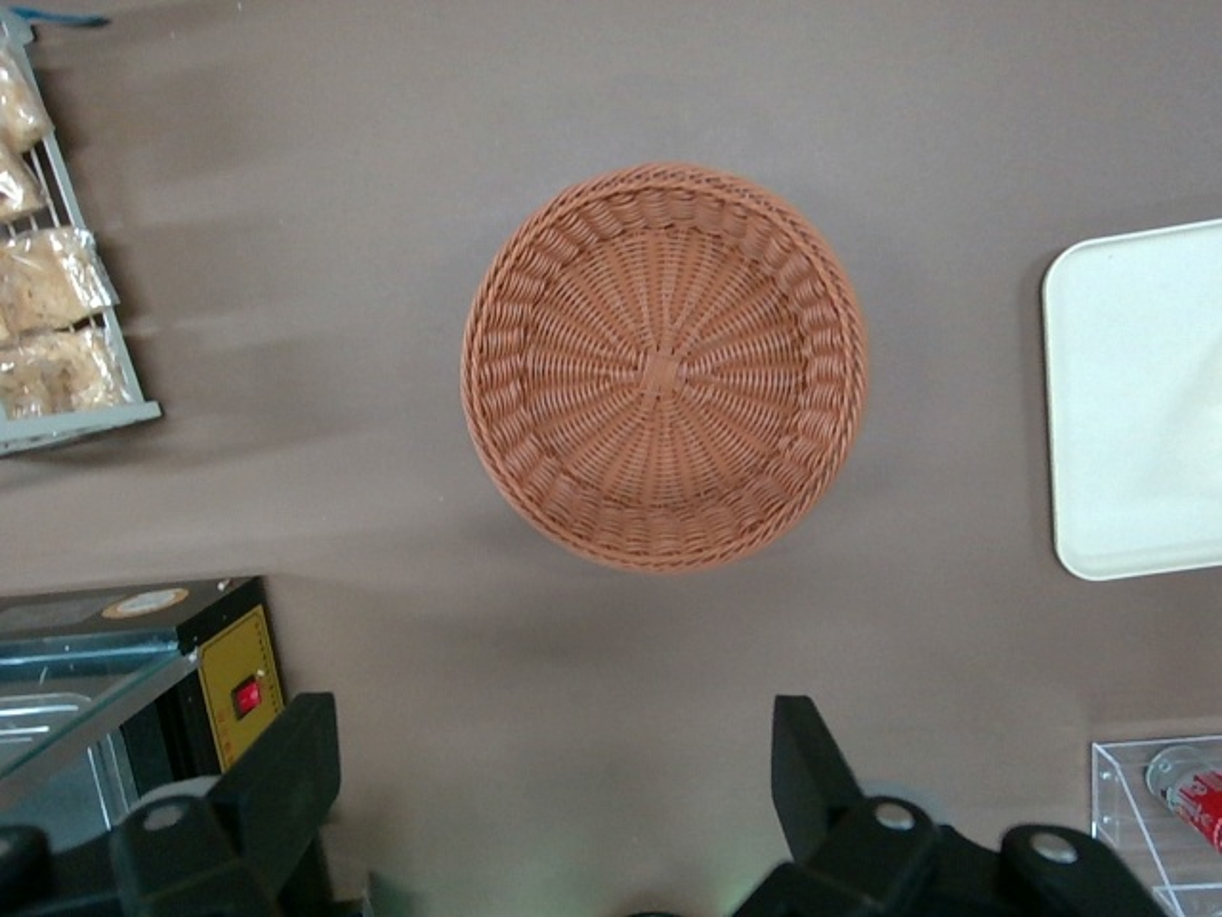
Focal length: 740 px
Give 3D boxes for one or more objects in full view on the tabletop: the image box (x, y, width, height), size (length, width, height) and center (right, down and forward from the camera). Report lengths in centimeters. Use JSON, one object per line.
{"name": "round wicker basket", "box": [462, 164, 405, 407], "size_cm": [28.4, 28.0, 5.9], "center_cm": [3.8, -6.3, 56.1]}

